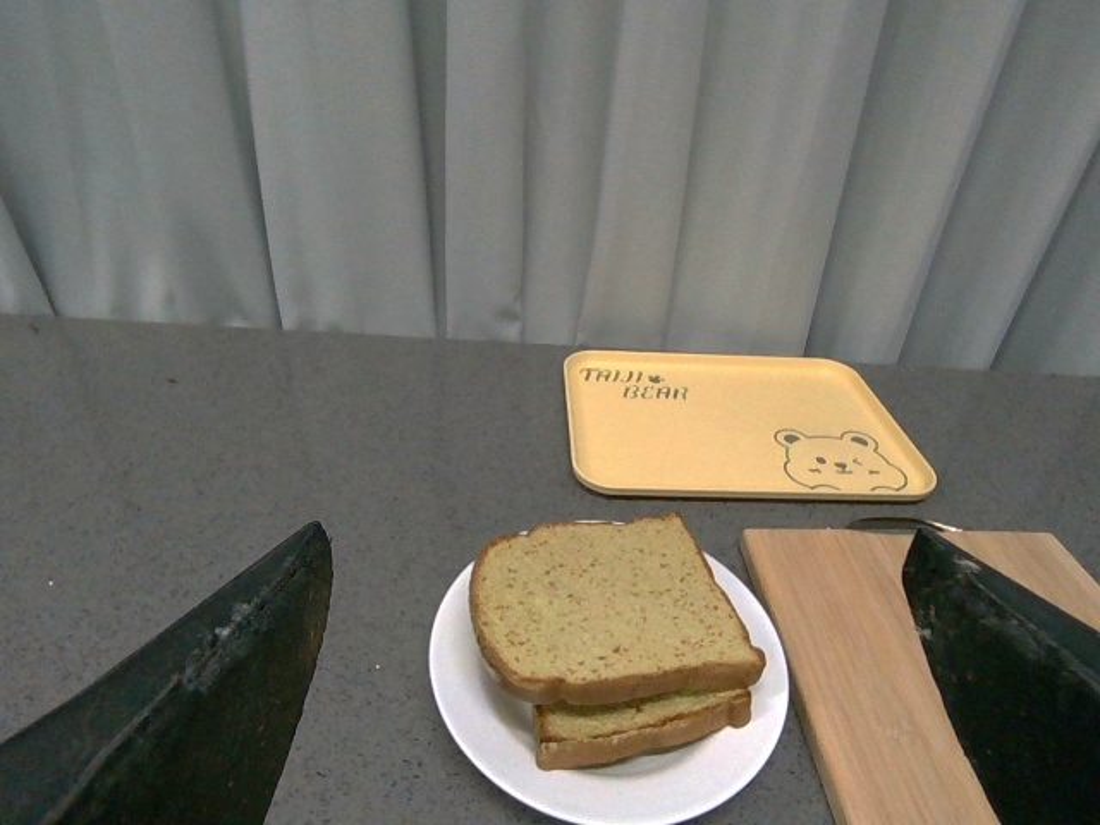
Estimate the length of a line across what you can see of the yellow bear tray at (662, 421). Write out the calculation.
Physical size ≈ 31.3 cm
Edges: (570, 421), (901, 430)
Size in the image = sqrt((901 - 570)^2 + (430 - 421)^2) = 331 px
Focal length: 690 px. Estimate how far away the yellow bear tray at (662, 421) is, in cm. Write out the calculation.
Depth = focal length * physical size / size in the image = 690 * 31.3 / 331 = 65.2 cm
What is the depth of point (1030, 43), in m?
0.617
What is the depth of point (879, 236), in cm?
70.4
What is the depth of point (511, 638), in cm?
33.4
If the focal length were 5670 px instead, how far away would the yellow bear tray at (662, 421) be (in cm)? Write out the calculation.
Depth = focal length * physical size / size in the image = 5670 * 31.3 / 331 = 536.2 cm
